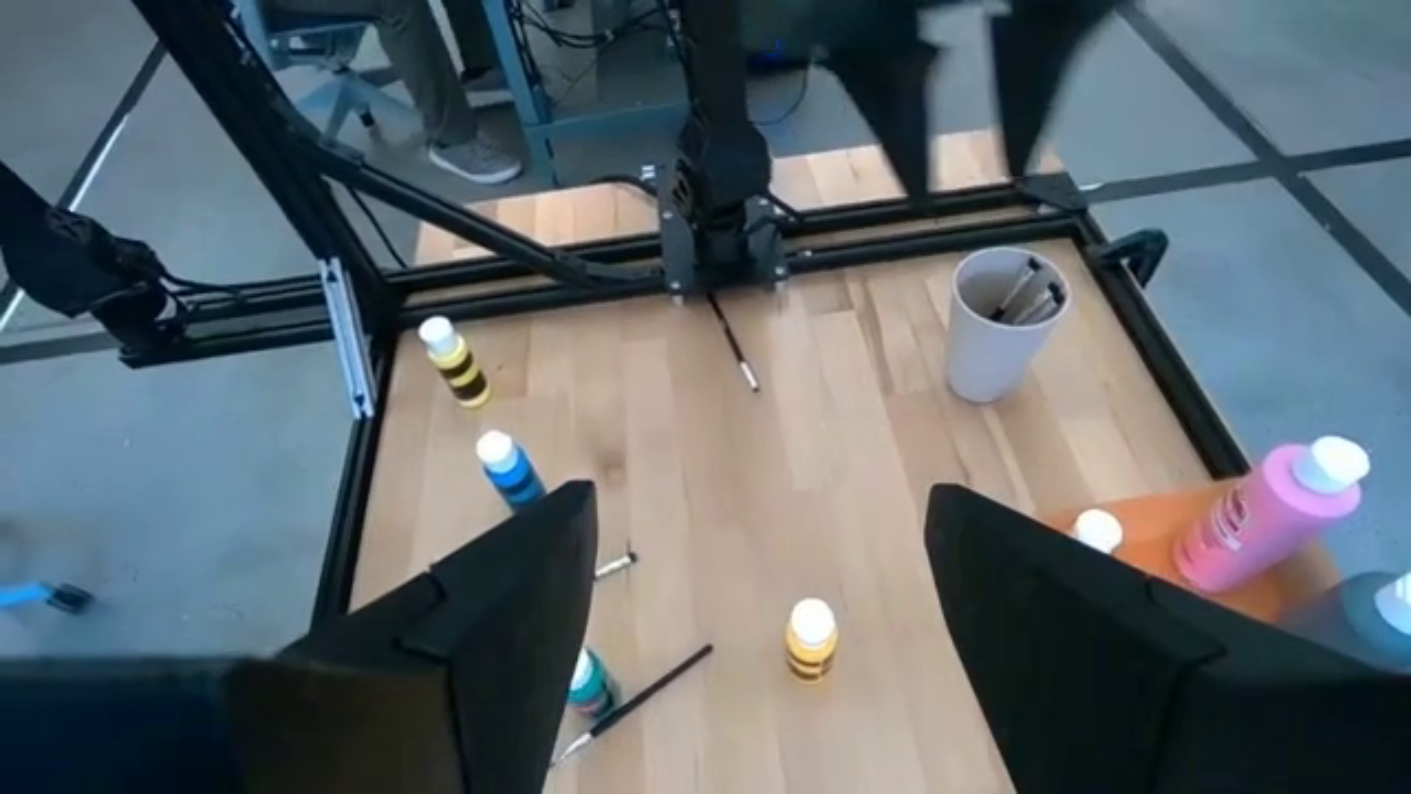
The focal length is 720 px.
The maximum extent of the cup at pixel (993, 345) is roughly 0.13 meters.
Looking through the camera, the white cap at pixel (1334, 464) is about 0.41 meters away.
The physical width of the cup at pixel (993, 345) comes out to 0.07 meters.
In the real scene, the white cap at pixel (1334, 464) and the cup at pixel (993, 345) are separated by 0.22 meters, point to point.
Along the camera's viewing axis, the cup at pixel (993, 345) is 0.56 meters out.
